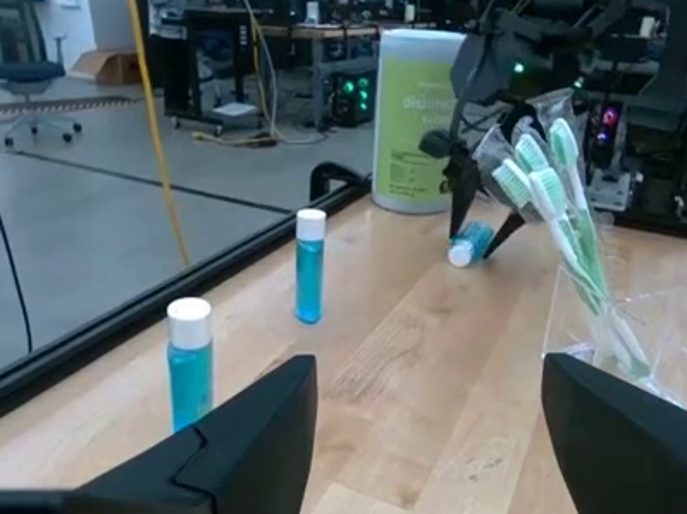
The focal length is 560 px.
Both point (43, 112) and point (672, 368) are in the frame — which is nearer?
point (672, 368)

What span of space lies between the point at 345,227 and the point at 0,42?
185.43 inches

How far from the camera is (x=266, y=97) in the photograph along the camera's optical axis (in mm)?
5036

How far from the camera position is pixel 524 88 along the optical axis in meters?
0.450

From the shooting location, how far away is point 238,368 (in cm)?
41.7

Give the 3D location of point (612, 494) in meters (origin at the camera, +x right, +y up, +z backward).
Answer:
(0.039, -0.035, -0.077)

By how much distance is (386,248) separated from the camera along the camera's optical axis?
62.0 cm

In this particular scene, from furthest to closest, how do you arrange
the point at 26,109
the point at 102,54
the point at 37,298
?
the point at 102,54
the point at 26,109
the point at 37,298

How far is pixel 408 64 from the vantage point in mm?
638

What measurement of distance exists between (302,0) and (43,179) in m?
2.542

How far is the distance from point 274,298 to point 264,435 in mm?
443

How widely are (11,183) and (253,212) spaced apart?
1.544m

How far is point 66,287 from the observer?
229.9cm

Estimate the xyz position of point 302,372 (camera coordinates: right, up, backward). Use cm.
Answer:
(-0.7, -2.0, -9.5)

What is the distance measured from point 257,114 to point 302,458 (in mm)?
5042

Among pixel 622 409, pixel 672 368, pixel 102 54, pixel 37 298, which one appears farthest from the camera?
pixel 102 54

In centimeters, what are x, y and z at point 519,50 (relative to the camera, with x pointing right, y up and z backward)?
(14.3, 16.8, -45.0)

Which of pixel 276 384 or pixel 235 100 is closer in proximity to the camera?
pixel 276 384

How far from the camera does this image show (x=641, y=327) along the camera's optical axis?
18.62 inches

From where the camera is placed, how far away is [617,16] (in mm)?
461

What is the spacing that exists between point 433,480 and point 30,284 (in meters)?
2.397

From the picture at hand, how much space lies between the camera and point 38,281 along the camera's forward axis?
2353 millimetres

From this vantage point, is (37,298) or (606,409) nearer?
(606,409)
